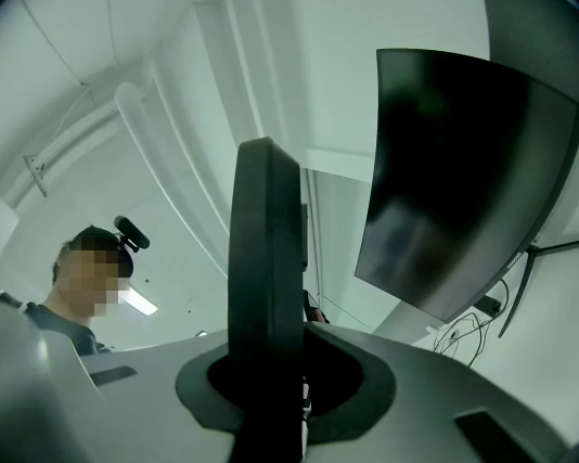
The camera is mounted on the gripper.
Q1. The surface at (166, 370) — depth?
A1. Depth: 4.0 centimetres.

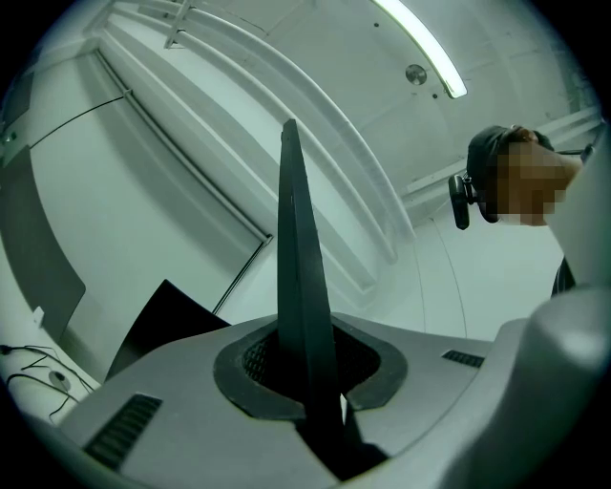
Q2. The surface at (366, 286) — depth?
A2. Depth: 139.9 centimetres.

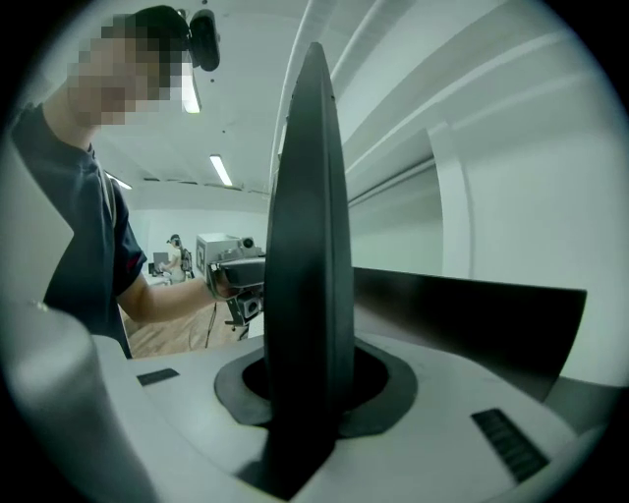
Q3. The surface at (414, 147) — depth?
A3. Depth: 59.5 centimetres.

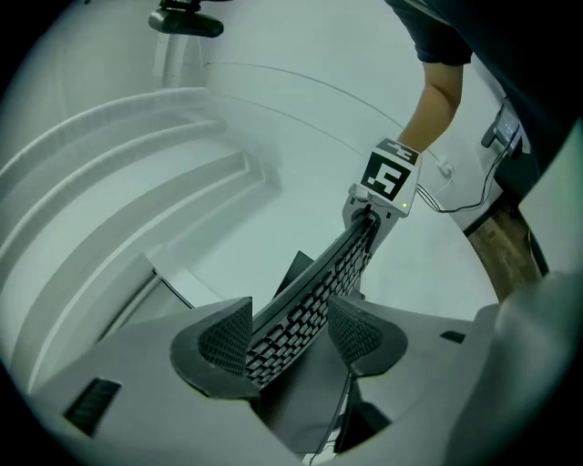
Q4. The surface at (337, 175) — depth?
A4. Depth: 93.1 centimetres.

